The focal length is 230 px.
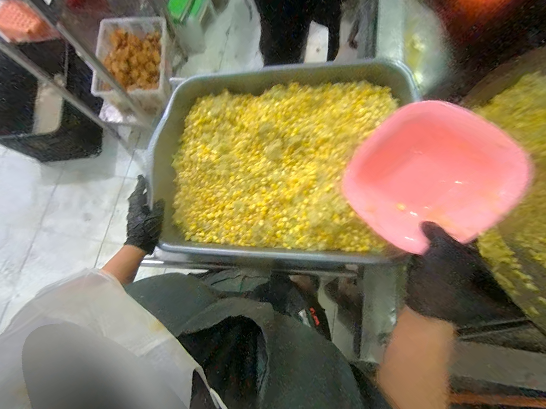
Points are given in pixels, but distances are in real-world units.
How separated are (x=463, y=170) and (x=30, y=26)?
7.596 ft

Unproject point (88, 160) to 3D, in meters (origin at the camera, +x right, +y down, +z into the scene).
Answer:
(-1.208, -0.285, 1.501)

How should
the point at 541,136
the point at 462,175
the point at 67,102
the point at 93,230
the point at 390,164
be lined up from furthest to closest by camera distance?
the point at 93,230 > the point at 67,102 > the point at 541,136 > the point at 390,164 > the point at 462,175

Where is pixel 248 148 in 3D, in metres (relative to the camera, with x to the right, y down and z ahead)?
(-0.061, -0.140, 0.572)

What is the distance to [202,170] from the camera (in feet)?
1.83

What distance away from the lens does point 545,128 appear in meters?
0.50

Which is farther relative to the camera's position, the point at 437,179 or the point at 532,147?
the point at 532,147

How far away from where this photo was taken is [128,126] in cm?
141.4

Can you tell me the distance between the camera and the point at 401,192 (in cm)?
33.4

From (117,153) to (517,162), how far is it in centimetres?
175.9

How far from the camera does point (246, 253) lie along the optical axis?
1.467 feet

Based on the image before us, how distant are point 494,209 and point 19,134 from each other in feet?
6.65

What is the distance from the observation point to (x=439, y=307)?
44.7 cm

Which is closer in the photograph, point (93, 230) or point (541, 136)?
point (541, 136)

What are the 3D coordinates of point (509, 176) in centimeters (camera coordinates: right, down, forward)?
(26.5, -3.1, 25.7)

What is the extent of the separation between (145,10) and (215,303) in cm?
232.1

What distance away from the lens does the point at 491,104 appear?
0.54 m

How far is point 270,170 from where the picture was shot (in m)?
0.54

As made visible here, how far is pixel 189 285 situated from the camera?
0.30 meters

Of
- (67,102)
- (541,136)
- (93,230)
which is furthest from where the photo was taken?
(93,230)

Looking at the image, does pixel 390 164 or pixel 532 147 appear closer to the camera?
pixel 390 164

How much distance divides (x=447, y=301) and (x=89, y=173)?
1.87 meters

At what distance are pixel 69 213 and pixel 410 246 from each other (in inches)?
75.79
